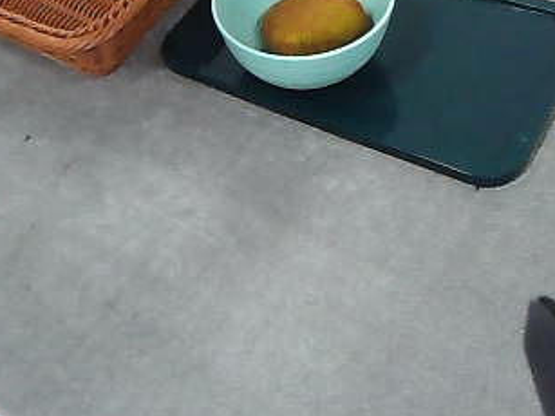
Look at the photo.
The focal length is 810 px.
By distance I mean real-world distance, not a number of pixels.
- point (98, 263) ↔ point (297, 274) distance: 5 inches
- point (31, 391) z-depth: 18 inches
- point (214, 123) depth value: 22 inches
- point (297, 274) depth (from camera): 19 inches
